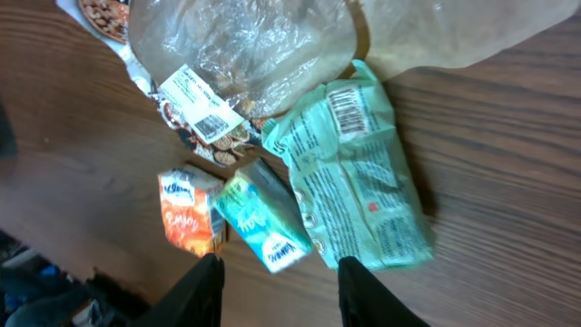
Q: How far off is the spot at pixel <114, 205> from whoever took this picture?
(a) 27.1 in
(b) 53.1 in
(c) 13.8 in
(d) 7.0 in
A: (c)
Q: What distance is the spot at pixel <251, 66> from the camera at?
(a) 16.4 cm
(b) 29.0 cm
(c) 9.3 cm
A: (a)
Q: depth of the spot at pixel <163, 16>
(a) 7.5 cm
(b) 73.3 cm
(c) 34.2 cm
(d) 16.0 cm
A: (d)
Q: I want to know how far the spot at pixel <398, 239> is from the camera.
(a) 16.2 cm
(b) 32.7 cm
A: (a)
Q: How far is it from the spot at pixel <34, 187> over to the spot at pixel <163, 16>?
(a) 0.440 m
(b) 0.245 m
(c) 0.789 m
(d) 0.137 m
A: (a)
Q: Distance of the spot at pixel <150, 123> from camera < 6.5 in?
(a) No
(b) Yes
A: (a)
